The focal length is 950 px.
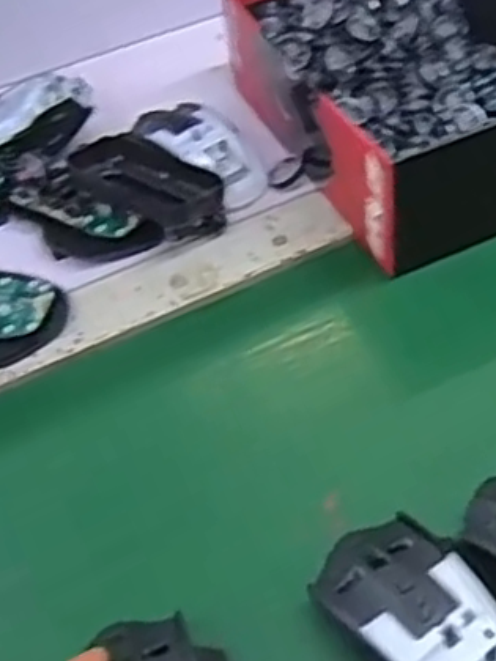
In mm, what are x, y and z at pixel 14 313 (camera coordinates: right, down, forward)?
(-139, -11, 569)

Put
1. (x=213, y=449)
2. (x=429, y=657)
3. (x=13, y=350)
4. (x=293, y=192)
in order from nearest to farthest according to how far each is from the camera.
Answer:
1. (x=429, y=657)
2. (x=13, y=350)
3. (x=293, y=192)
4. (x=213, y=449)

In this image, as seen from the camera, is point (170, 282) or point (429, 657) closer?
point (429, 657)

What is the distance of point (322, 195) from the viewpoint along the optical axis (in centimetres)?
62.9

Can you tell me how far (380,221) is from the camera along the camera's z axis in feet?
1.805

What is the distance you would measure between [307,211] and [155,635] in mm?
299

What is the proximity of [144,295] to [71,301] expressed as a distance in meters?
0.044

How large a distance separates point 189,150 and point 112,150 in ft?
0.183

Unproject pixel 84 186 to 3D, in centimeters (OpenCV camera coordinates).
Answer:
(-10.9, -9.7, 62.7)

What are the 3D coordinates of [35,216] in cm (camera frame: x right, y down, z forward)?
(-14.1, -7.7, 62.9)

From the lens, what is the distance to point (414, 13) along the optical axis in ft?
2.277

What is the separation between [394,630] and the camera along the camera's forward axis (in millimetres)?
399

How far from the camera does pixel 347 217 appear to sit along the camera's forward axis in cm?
60.3

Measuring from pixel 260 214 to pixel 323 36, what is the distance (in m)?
0.148

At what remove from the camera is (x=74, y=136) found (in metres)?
0.660

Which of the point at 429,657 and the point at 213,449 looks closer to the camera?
the point at 429,657

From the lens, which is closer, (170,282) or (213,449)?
(170,282)

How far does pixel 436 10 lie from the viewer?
0.689 meters

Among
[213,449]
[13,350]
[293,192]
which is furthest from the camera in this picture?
[213,449]

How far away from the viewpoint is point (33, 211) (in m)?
0.624

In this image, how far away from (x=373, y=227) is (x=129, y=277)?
0.156 m

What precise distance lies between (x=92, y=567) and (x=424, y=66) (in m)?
0.514

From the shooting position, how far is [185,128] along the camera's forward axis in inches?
25.15
